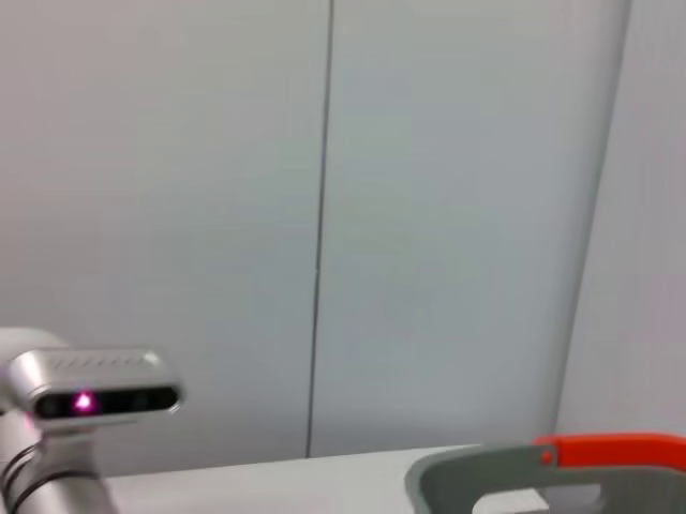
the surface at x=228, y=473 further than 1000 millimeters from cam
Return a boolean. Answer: False
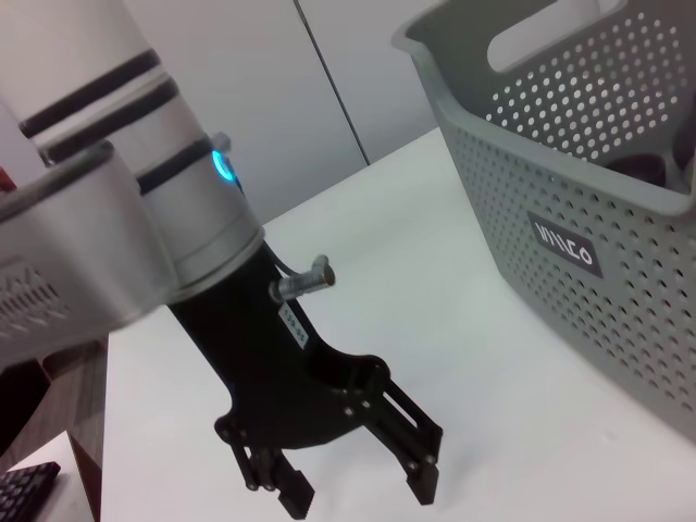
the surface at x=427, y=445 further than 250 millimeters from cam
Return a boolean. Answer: True
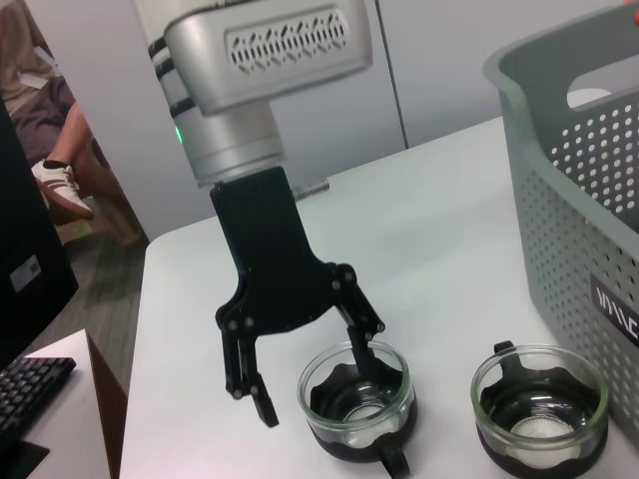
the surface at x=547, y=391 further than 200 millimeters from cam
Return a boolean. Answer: True
